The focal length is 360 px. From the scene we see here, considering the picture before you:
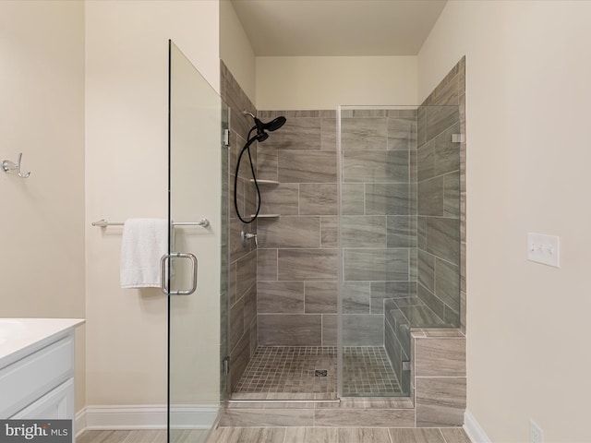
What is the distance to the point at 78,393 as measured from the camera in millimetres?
2164

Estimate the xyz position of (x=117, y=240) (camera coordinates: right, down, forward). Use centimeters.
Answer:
(-109, 12, 220)

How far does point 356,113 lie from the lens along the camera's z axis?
7.18 feet

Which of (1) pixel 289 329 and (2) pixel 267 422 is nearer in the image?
(2) pixel 267 422

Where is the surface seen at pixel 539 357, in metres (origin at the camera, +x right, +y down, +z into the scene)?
(0.95, 0.53, 1.39)

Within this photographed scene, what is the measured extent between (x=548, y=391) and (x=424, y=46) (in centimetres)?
270

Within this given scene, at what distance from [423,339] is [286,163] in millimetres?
1891

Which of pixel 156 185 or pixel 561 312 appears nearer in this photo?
pixel 561 312

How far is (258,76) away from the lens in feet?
10.9

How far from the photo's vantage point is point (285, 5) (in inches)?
96.6

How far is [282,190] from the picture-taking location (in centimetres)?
330

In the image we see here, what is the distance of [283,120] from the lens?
2895 mm

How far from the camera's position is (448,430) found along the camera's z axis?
6.82ft

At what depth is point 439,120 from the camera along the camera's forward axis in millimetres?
2254

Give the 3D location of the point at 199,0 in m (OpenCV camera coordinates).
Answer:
(-0.58, -1.33, 2.16)

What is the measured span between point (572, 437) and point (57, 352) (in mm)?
1757

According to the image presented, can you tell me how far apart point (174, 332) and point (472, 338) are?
5.29ft

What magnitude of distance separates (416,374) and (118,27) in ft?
9.01

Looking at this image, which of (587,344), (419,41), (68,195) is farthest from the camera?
(419,41)

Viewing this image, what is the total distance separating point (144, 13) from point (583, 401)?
281 centimetres

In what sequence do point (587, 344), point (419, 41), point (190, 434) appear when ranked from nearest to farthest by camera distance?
point (587, 344) < point (190, 434) < point (419, 41)

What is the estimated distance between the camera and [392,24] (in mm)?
2705

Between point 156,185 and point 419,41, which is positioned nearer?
point 156,185
